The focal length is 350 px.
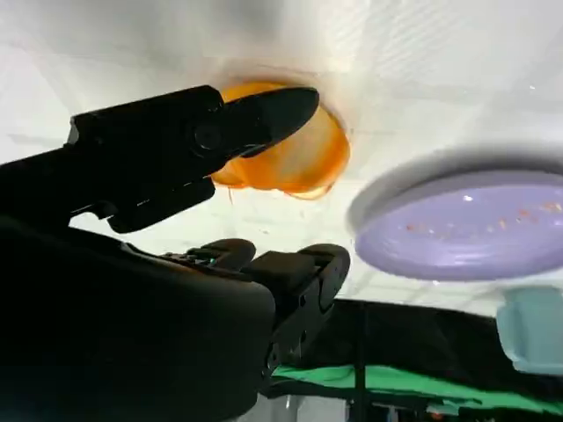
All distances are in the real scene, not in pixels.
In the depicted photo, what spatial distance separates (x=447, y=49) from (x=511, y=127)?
0.07 meters

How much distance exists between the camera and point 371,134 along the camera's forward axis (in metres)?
0.22

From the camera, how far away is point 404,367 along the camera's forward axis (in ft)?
2.95

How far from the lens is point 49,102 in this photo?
214mm

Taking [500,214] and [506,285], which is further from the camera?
[506,285]

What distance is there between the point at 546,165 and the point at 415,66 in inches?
5.30

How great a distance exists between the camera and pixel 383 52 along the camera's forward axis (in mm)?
166

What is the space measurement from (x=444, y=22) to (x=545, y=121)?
0.324 ft

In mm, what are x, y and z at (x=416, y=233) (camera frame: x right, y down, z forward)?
(127, 18, 326)

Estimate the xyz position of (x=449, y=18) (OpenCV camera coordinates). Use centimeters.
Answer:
(7.4, -8.6, 15.0)

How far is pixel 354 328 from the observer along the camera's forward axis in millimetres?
916

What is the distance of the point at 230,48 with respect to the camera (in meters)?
0.17

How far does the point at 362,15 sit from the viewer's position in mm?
152

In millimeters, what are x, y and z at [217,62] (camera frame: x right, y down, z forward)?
(-33, -79, 179)

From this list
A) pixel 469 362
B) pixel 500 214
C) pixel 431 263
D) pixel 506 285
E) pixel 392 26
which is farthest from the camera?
pixel 469 362

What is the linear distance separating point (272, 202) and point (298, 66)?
0.14 m

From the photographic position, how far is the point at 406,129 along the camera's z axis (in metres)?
0.21

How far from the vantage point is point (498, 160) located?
229mm

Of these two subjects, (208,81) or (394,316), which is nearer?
(208,81)

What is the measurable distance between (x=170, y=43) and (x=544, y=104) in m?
0.20

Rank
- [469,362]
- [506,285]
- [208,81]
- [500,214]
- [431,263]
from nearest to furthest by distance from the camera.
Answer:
[208,81] < [500,214] < [431,263] < [506,285] < [469,362]

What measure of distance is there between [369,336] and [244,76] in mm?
902

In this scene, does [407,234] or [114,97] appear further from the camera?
[407,234]
